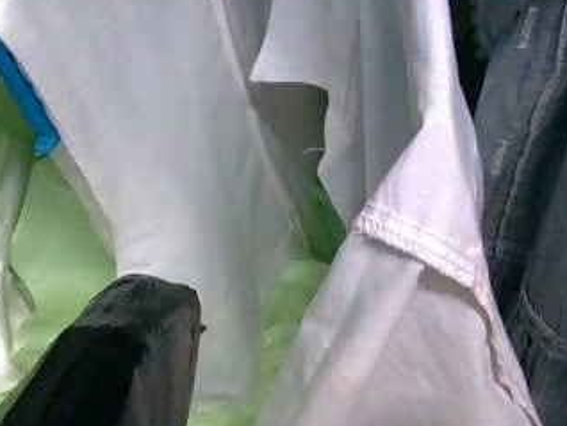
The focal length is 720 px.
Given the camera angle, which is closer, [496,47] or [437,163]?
[437,163]

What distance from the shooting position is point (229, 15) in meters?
0.337

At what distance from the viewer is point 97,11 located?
253 mm

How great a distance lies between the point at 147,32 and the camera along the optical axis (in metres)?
0.282

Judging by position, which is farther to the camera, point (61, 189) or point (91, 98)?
point (61, 189)

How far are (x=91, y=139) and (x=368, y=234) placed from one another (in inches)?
4.67

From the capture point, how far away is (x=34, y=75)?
0.228 m

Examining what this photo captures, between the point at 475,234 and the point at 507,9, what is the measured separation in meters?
0.177

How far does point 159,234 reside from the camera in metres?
0.295

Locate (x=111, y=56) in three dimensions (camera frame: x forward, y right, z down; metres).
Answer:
(0.262, -0.060, -0.055)

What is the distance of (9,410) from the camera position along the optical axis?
67 millimetres

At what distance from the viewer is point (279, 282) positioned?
0.404 metres

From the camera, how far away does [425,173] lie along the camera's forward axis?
0.178m

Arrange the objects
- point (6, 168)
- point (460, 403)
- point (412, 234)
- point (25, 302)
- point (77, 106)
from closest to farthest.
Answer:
1. point (412, 234)
2. point (460, 403)
3. point (77, 106)
4. point (25, 302)
5. point (6, 168)

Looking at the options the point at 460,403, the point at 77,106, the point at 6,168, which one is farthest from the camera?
the point at 6,168

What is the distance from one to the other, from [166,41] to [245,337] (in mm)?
146

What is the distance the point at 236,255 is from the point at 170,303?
0.873 feet

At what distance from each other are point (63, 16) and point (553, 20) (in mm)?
194

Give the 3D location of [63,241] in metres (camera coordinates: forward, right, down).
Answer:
(0.310, -0.092, 0.012)

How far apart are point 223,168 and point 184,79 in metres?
0.052

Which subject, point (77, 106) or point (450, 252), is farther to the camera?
point (77, 106)

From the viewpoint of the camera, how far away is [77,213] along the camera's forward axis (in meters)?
0.314

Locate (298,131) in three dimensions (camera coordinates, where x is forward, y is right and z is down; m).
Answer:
(0.416, 0.009, -0.046)
